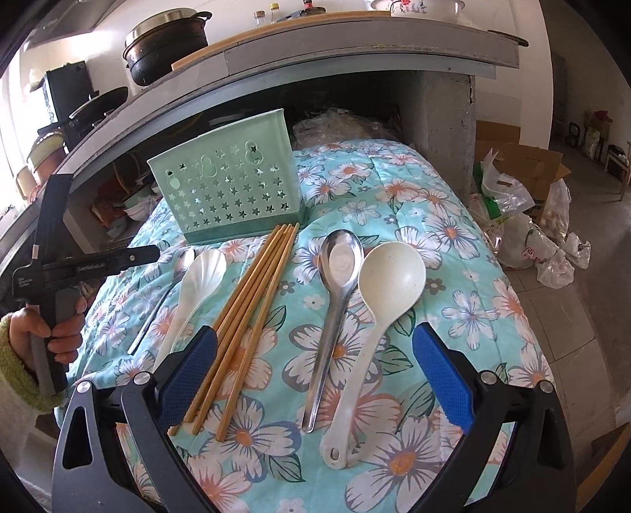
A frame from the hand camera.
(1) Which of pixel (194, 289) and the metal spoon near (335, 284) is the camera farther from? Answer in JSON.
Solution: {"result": "pixel (194, 289)"}
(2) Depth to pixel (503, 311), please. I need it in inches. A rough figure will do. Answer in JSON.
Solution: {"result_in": 6}
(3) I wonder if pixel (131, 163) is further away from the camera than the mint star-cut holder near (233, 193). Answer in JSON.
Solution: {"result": true}
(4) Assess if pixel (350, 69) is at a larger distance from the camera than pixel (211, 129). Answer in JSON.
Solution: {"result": false}
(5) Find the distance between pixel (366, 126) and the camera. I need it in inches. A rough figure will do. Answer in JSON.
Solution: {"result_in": 23}
